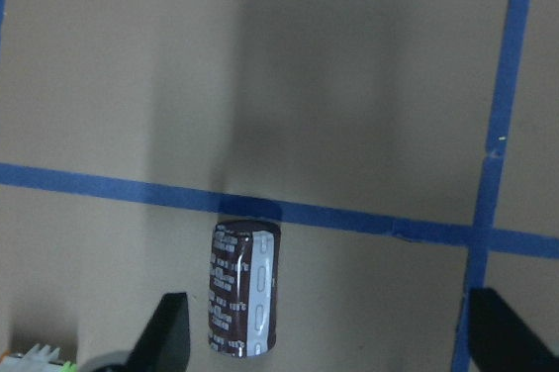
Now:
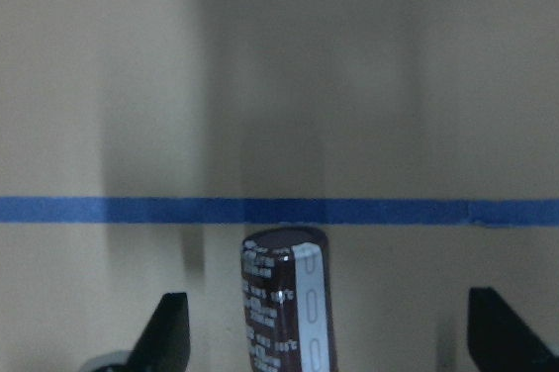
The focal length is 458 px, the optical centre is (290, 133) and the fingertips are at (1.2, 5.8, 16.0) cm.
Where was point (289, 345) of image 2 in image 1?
[240, 306]
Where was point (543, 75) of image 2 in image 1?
[462, 127]
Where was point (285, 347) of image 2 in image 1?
[237, 307]
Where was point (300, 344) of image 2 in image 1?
[248, 307]
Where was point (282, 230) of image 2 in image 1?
[248, 221]
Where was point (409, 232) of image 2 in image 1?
[344, 236]
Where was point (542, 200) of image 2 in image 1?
[450, 224]
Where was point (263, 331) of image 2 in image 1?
[222, 294]
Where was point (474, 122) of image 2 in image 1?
[409, 154]
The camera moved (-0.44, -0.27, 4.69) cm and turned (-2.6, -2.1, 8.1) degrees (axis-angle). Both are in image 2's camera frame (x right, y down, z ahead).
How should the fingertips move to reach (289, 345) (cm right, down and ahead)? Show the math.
Same point in image 1: (240, 306)
Lens distortion: small
With the camera's turn undone = (240, 306) rotated by (2.6, 2.1, -8.1) degrees = (280, 286)
Shift in y = 286 - 345 = -59 px
Pixels from centre = 286 - 133 = 153 px
Depth = (focal length × move down - pixels from centre × move ahead) / shift = (458 × (-0.27) - 153 × 4.69) / (-59) = (-123.66 - 717.57) / (-59) = -841.23 / (-59) = 14.3 cm
Right of the camera = (x - centre x) × depth / focal length = (289 - 290) × 14.3 / 458 = 0.0 cm
Down from the camera = (y - centre y) × depth / focal length = (345 - 133) × 14.3 / 458 = 6.6 cm
Offset = (right, down, depth) - fingertips = (0.0, 6.6, 14.3) - (1.2, 5.8, 16.0) = (-1.2, 0.8, -1.7) cm
Would closing now pinch that exact spot? yes
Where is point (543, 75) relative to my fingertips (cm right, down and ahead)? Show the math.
Same point in image 1: (462, 127)
Lens distortion: small
With the camera's turn undone = (462, 127) rotated by (2.6, 2.1, -8.1) degrees = (478, 80)
Shift in x = 478 - 543 = -65 px
Pixels from centre = 478 - 290 = 188 px
Depth = (focal length × move right - pixels from centre × move ahead) / shift = (458 × (-0.44) - 188 × 4.69) / (-65) = (-201.52 - 881.72) / (-65) = -1083.24 / (-65) = 16.7 cm
Right of the camera = (x - centre x) × depth / focal length = (543 - 290) × 16.7 / 458 = 9.2 cm
Down from the camera = (y - centre y) × depth / focal length = (75 - 133) × 16.7 / 458 = -2.1 cm
Offset = (right, down, depth) - fingertips = (9.2, -2.1, 16.7) - (1.2, 5.8, 16.0) = (8.0, -7.9, 0.7) cm
Would closing now pinch that exact spot? no
